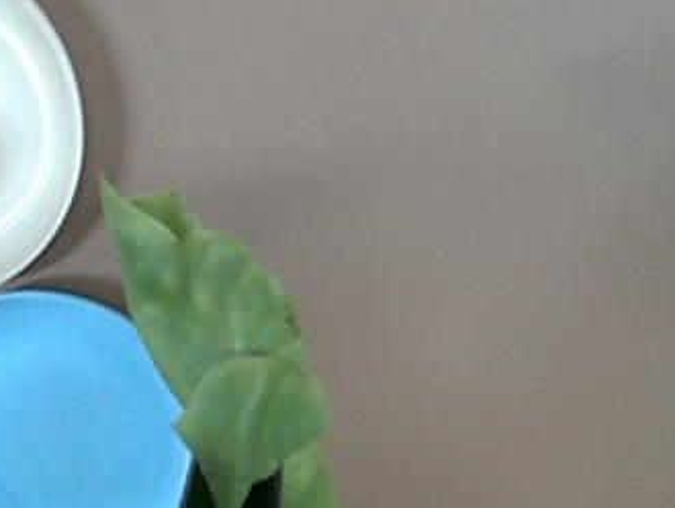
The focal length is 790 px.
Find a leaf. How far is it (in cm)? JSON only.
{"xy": [213, 343], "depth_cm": 14.4}
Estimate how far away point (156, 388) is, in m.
0.447
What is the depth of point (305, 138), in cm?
41.4
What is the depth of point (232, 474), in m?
0.134
